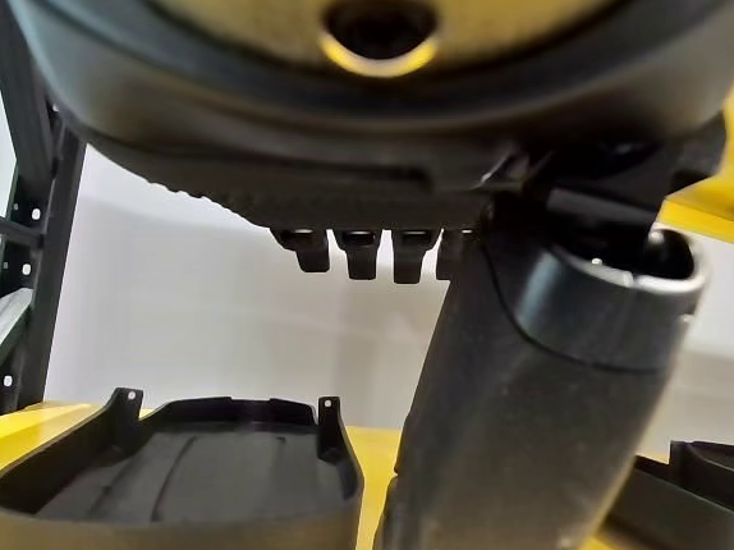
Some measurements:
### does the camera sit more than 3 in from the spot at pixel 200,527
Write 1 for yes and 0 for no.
1

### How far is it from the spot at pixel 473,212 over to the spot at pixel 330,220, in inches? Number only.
1.2

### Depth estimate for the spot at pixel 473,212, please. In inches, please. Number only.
2.8

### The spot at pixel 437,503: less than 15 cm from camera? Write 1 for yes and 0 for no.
1

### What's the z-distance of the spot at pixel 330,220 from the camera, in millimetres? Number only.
85

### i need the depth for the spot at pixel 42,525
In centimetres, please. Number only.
11.6

